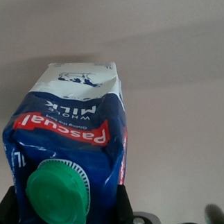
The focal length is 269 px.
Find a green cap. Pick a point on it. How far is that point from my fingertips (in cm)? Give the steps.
Where the fingertips would meet: pixel (67, 197), depth ~ 16.4 cm
Green cap: pixel (58, 195), depth ~ 12.1 cm
Ahead = object depth - fingertip depth = 12.1 - 16.4 = -4.3 cm
Right of the fingertips ~ -0.1 cm
Down from the fingertips ~ -1.6 cm
Total distance = sqrt(ahead**2 + right**2 + down**2) = sqrt((-4.3)**2 + (-0.1)**2 + (-1.6)**2) = 4.6 cm
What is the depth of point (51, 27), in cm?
36.5
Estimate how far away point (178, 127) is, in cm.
43.0
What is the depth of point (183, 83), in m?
0.395
